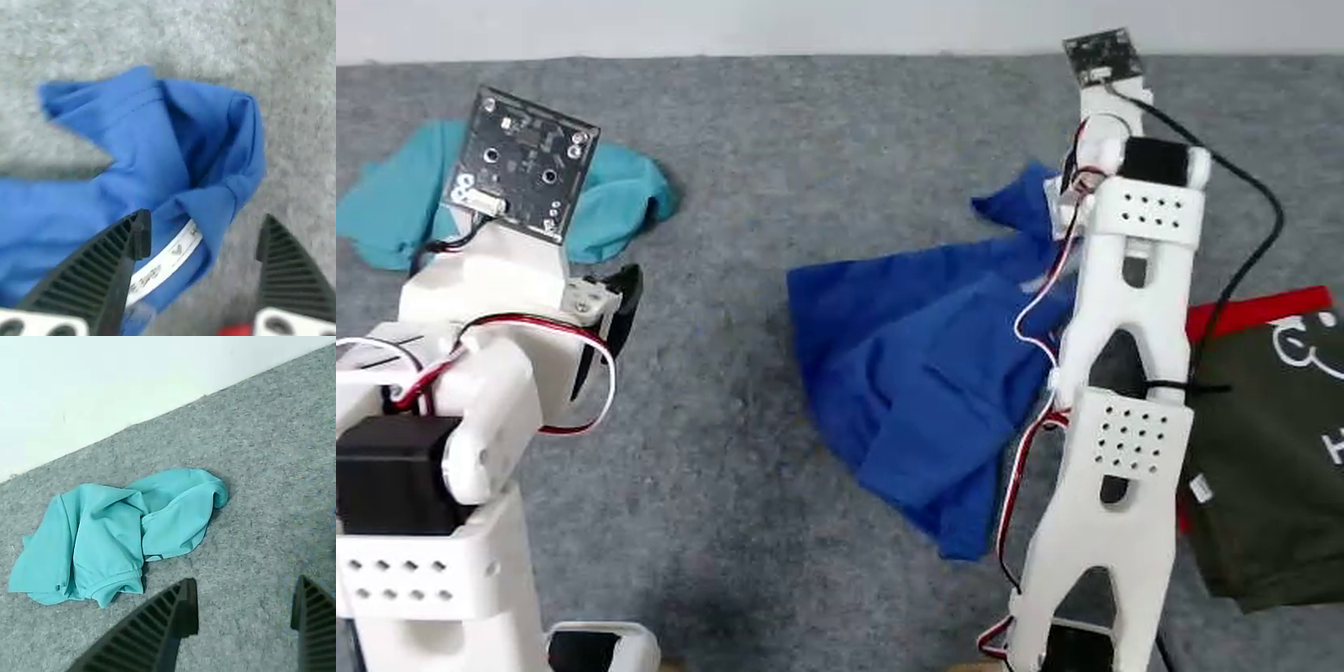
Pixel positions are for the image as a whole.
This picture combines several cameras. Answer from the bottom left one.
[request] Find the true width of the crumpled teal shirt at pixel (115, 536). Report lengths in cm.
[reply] approximately 11.3 cm
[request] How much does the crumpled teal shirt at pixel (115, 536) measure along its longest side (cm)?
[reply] approximately 21.6 cm
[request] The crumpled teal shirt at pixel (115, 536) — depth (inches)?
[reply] approximately 14.4 in
